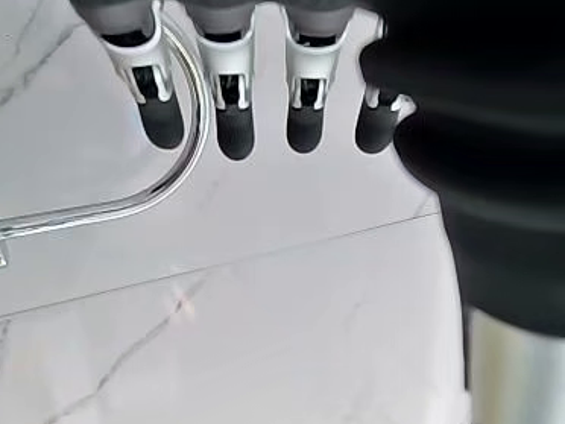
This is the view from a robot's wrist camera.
Query: Which one is more in the foreground, the spot at pixel (120, 207) or the spot at pixel (274, 360)?
Result: The spot at pixel (120, 207).
Query: Which is at less depth: the spot at pixel (447, 420) or the spot at pixel (506, 341)?
Result: The spot at pixel (506, 341).
Query: In this photo, does the spot at pixel (362, 199) lie less than 0.4 m from the point the shot was taken from? (Y/N)
Result: N.
Query: What is the distance between the spot at pixel (120, 207) and the spot at pixel (274, 360), measured point to point? Measure in m.
Result: Around 0.374 m.
Query: Give the depth of the spot at pixel (187, 187) relative to the camera. Measure in m.
Result: Around 0.605 m.
Query: What's the distance from my viewpoint to the spot at pixel (415, 418)? Measure in m.
Result: Around 0.914 m.
Query: Estimate the real-world distance between the spot at pixel (187, 187) and the spot at pixel (415, 418). Measure in m.
Result: Around 0.669 m.
